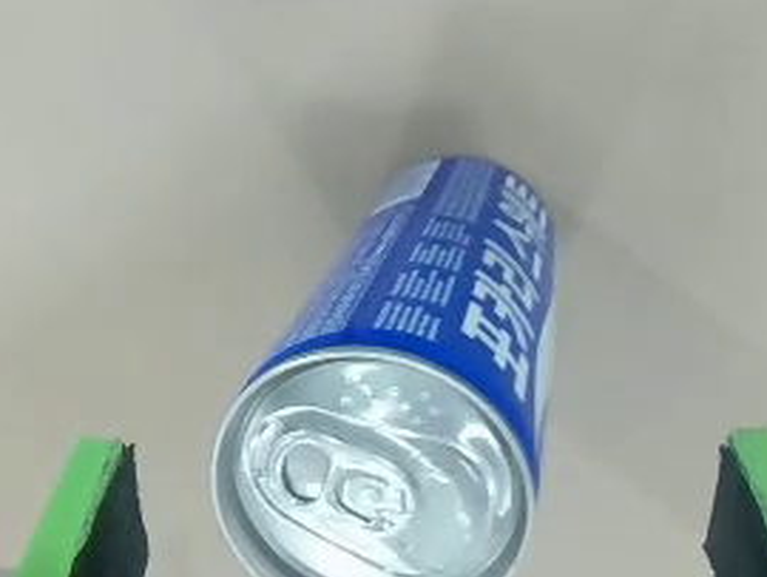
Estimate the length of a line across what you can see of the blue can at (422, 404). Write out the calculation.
True size ≈ 4.8 cm
Edges: (301, 314), (538, 490)
Size in pixels = √((538 - 301)² + (490 - 314)²) = 295 px
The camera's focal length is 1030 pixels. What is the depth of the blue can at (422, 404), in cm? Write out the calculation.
Depth = focal length × true size / size in pixels = 1030 × 4.8 / 295 = 16.8 cm
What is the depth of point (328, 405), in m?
0.156
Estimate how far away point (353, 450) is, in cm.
15.6
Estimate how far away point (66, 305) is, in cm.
30.8
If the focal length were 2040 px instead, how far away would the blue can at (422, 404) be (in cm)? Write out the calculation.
Depth = focal length × true size / size in pixels = 2040 × 4.8 / 295 = 33.2 cm
